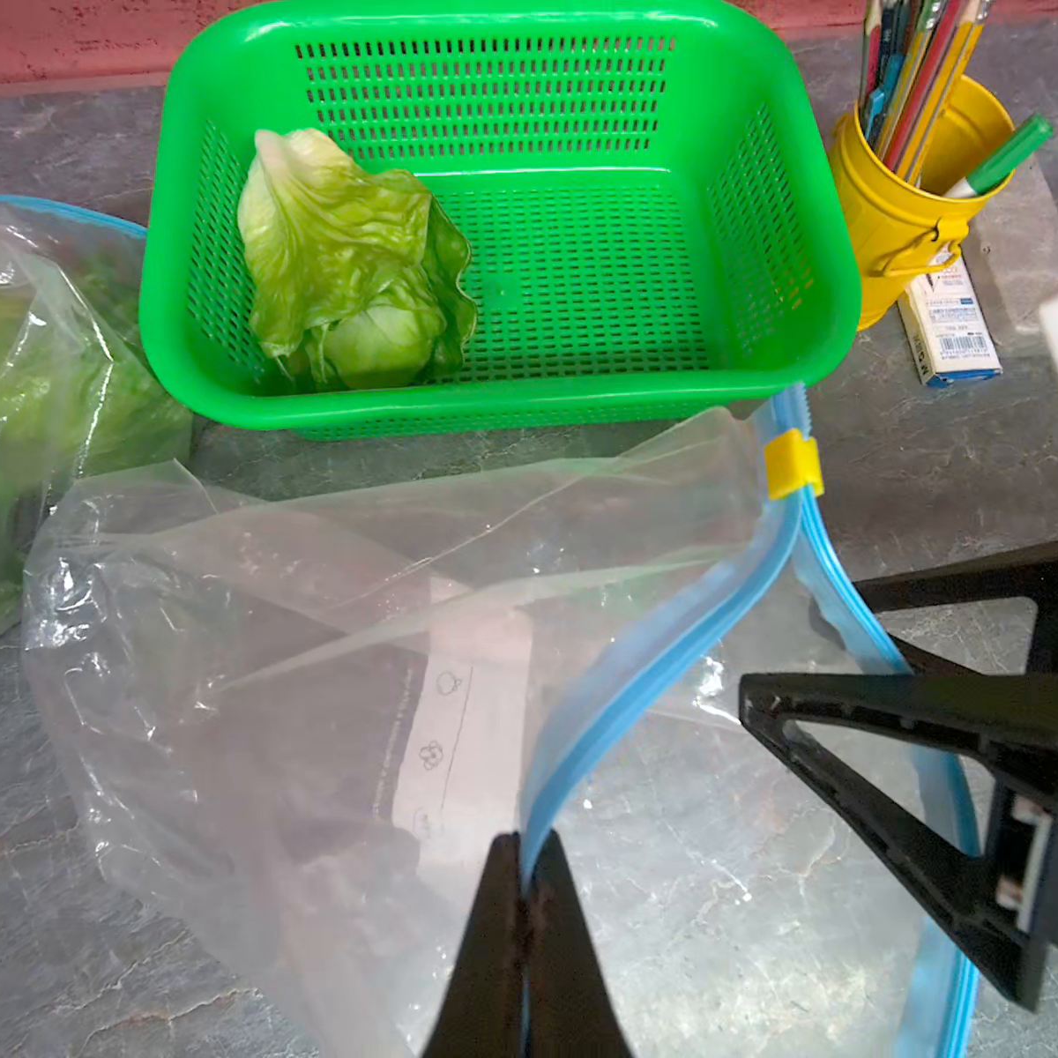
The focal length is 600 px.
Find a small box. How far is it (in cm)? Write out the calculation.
Location: (950, 343)
Opposite edges: (909, 340), (982, 316)
Size in the image = sqrt((982 - 909)^2 + (340 - 316)^2) = 77 px
Actual size ≈ 5.4 cm
Depth = focal length * actual size / size in the image = 600 * 5.4 / 77 = 42.1 cm
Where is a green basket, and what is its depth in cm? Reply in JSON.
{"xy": [610, 137], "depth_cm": 43.4}
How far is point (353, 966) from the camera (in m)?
0.301
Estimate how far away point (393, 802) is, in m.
0.319
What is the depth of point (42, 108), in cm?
45.2
